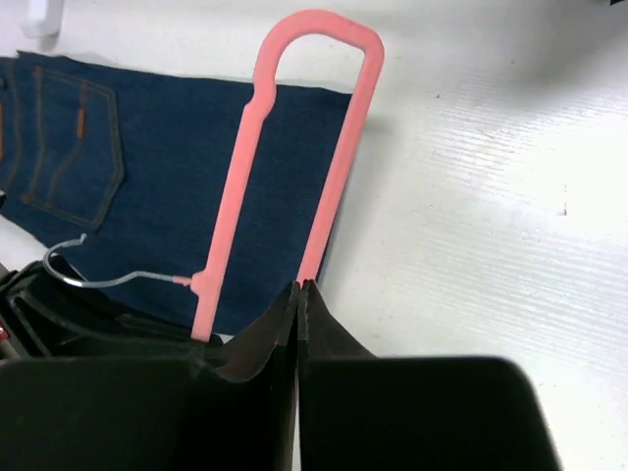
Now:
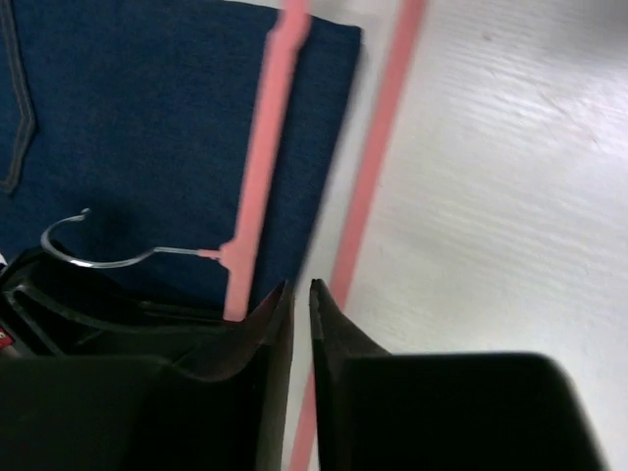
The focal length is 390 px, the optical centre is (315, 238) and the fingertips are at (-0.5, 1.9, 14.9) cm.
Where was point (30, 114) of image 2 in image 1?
[121, 168]
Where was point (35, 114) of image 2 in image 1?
[125, 168]
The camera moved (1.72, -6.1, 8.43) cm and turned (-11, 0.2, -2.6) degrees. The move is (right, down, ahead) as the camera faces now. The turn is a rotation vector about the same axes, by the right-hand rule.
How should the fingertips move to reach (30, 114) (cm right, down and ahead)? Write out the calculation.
Match in image 1: (121, 168)
Lens distortion: small
Corrected for the turn = (121, 168) rotated by (11, -0.2, 2.6) degrees = (113, 77)
Parallax in x = 113 − 30 = 83 px
Pixels from centre = 113 − 315 = -202 px
Depth = (focal length × move right − pixels from centre × move ahead) ÷ parallax = (390 × 1.72 − (-202) × 8.43) ÷ 83 = (670.8 − (-1702.86)) ÷ 83 = 2373.66 ÷ 83 = 28.6 cm
Right of the camera ≈ -21.3 cm
Down from the camera ≈ -9.3 cm
From the fingertips = (right, down, depth) − fingertips = (-21.3, -9.3, 28.6) − (-0.5, 1.9, 14.9) = (-20.8, -11.2, 13.7) cm
Is that point where the fingertips would close? no
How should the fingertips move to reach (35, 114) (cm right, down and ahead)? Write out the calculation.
Match in image 1: (125, 168)
Lens distortion: small
Corrected for the turn = (125, 168) rotated by (11, -0.2, 2.6) degrees = (118, 77)
Parallax in x = 118 − 35 = 83 px
Pixels from centre = 118 − 315 = -197 px
Depth = (focal length × move right − pixels from centre × move ahead) ÷ parallax = (390 × 1.72 − (-197) × 8.43) ÷ 83 = (670.8 − (-1660.71)) ÷ 83 = 2331.51 ÷ 83 = 28.1 cm
Right of the camera ≈ -20.5 cm
Down from the camera ≈ -9.1 cm
From the fingertips = (right, down, depth) − fingertips = (-20.5, -9.1, 28.1) − (-0.5, 1.9, 14.9) = (-20.0, -11.0, 13.2) cm
Is that point where the fingertips would close? no
